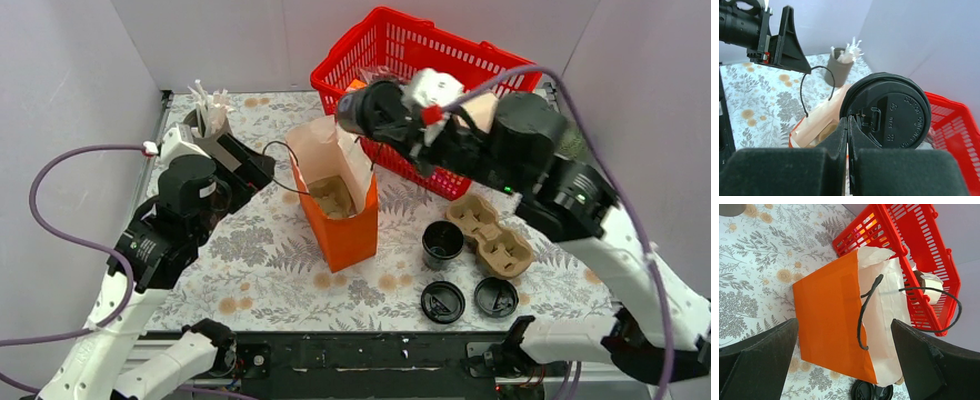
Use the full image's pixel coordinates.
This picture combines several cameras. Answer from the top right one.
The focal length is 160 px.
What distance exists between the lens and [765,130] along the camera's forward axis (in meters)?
0.57

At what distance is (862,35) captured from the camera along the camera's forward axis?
95.5 cm

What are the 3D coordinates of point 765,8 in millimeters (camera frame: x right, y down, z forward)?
(-133, -146, 251)

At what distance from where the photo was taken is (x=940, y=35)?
0.61m

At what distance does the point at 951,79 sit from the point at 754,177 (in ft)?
2.40

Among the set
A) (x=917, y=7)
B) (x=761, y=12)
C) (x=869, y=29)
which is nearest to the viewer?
(x=761, y=12)

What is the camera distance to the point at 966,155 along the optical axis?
0.55 metres

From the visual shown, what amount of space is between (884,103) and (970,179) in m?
0.57

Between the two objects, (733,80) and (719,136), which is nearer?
(719,136)

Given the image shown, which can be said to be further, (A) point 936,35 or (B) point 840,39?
(B) point 840,39

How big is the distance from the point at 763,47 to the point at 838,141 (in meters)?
0.24

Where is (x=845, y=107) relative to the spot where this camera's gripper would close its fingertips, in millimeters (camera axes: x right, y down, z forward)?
(-3, -11, 13)

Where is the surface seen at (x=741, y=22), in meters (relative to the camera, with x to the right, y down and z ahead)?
(-0.163, -0.117, 0.240)

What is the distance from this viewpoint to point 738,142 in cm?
52.0

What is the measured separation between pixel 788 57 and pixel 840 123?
8.31 inches

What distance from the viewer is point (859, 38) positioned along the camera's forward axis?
3.207 feet

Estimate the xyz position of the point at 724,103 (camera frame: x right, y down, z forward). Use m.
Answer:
(-0.456, 0.012, 0.575)

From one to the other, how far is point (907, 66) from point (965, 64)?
239 millimetres

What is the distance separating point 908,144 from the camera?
163mm

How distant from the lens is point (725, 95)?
59.3 cm

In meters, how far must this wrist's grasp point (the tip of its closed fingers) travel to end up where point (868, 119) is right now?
0.02

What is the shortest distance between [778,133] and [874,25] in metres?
0.72

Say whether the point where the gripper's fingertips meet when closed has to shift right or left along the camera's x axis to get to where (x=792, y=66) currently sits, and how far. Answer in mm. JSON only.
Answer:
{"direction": "left", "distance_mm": 102}

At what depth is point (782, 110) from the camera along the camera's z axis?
628 millimetres

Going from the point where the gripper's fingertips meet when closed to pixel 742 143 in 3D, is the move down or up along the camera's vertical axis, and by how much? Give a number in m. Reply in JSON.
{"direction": "down", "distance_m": 0.125}

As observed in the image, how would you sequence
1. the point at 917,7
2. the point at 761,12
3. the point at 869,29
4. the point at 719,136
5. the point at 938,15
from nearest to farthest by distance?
the point at 761,12, the point at 719,136, the point at 938,15, the point at 917,7, the point at 869,29

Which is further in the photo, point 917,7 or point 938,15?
point 917,7
